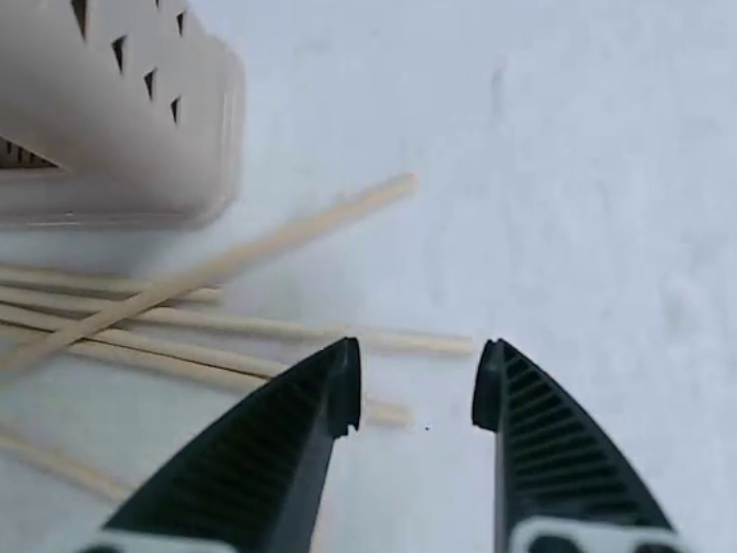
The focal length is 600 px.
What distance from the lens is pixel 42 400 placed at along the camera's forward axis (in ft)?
0.721

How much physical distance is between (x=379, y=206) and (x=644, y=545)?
0.507 ft

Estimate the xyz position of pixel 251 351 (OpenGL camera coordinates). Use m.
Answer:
(-0.041, -0.026, -0.213)

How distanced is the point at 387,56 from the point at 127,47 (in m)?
0.105

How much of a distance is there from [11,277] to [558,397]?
0.202 m

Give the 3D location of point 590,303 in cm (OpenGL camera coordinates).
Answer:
(7.5, -0.9, -20.3)

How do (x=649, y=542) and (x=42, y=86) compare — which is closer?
(x=649, y=542)

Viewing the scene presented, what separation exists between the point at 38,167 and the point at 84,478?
0.111 meters

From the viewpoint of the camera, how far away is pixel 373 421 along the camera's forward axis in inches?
8.10

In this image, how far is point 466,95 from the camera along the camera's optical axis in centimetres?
21.9

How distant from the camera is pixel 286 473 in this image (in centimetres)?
9.4

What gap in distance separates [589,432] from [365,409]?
0.113 m

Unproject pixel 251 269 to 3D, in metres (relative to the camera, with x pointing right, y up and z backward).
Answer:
(-0.042, 0.003, -0.218)

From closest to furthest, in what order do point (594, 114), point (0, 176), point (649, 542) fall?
1. point (649, 542)
2. point (0, 176)
3. point (594, 114)

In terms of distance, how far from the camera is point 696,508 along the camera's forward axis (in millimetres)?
191

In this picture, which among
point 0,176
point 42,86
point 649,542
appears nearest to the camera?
point 649,542

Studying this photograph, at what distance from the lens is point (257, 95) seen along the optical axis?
22.8 cm

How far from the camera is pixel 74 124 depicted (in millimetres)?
139

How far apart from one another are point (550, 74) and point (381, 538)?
0.171 meters

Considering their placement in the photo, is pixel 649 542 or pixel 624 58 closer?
pixel 649 542

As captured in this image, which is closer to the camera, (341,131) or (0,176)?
(0,176)

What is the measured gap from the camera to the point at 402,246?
0.213 metres

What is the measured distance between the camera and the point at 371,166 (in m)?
0.219
